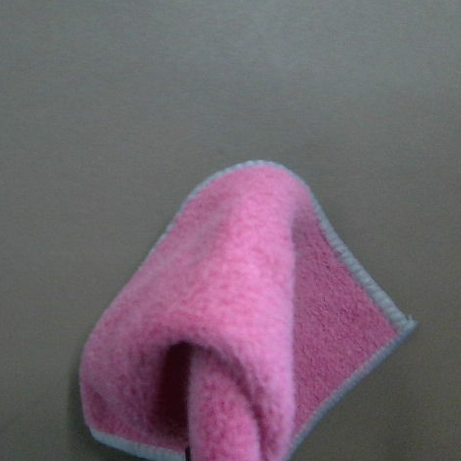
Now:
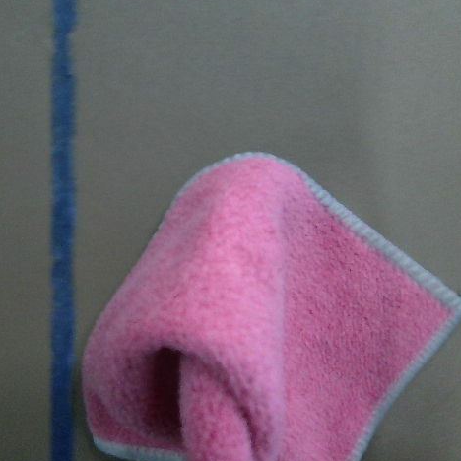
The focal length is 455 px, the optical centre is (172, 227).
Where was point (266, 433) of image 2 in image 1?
moved
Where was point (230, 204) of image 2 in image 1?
moved
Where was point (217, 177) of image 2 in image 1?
moved
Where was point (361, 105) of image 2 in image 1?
out of view
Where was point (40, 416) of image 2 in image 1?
out of view
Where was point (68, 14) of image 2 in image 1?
out of view
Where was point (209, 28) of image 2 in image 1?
out of view
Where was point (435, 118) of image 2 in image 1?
out of view
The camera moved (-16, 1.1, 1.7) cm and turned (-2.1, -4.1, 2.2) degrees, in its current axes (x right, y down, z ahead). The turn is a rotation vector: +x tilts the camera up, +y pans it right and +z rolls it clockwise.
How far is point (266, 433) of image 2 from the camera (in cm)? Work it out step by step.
Same point in image 1: it moved, so can't triangulate
Depth by eye ≈ 12.7 cm
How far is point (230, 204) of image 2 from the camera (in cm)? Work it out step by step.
Same point in image 1: it moved, so can't triangulate
Depth by eye ≈ 15.3 cm
